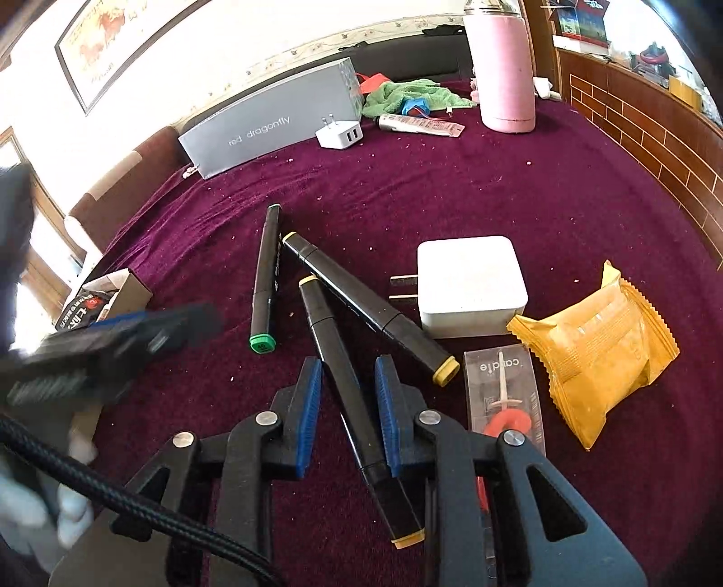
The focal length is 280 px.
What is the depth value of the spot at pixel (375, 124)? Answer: 31.4 centimeters
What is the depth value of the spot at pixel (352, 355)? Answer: 12.8 centimeters
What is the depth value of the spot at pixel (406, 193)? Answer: 20.5 centimeters
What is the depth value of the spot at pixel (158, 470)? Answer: 4.9 centimeters
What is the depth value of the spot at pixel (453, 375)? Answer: 10.9 centimeters
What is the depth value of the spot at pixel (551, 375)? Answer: 8.8 centimeters
